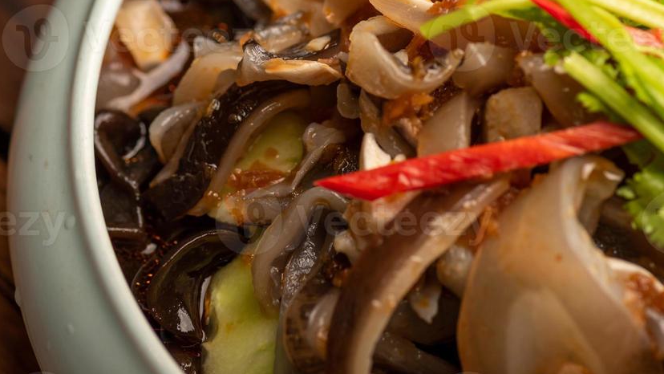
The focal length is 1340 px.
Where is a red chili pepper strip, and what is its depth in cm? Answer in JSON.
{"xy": [482, 160], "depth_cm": 19.3}
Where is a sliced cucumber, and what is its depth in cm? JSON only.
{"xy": [236, 336], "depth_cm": 21.2}
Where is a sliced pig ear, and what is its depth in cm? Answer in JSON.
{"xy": [553, 300], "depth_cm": 19.0}
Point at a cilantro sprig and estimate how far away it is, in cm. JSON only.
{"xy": [618, 89], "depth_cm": 19.0}
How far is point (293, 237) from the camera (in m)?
0.209
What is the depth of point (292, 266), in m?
0.207
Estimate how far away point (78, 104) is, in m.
0.218
